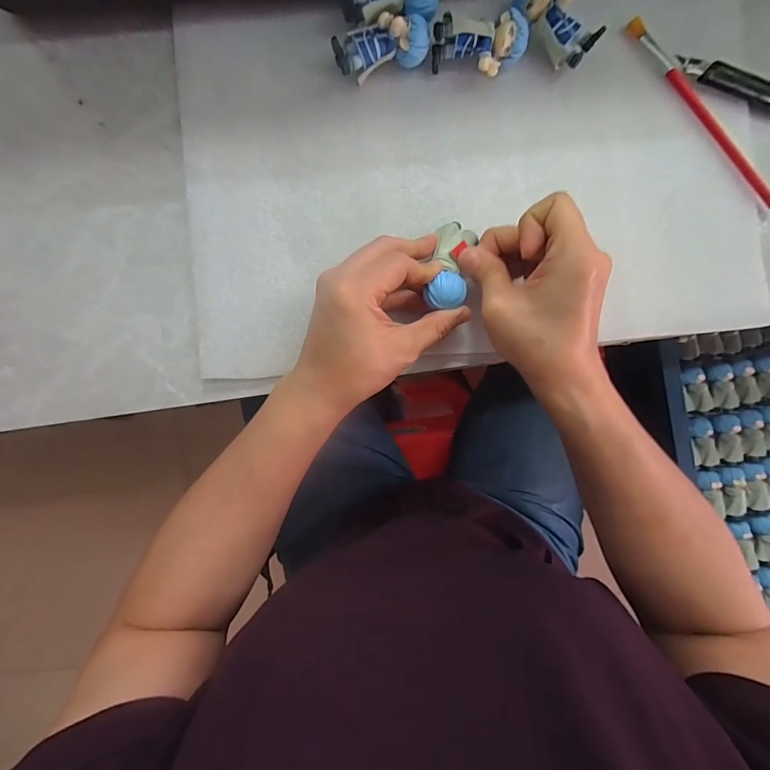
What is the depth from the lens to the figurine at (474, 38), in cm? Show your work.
Edge pixels: (431, 40), (528, 40)
Real size across the line of sight ~ 6.5 cm
Size in pixels = 528 - 431 = 97 px
Focal length ~ 410 px
Distance = focal length * real size / size in pixels = 410 * 6.5 / 97 = 27.5 cm
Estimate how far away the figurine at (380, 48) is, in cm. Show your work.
Edge pixels: (334, 59), (429, 31)
Real size across the line of sight ~ 6.5 cm
Size in pixels = sqrt((429 - 334)**2 + (59 - 31)**2) = 99 px
Distance = focal length * real size / size in pixels = 410 * 6.5 / 99 = 26.9 cm
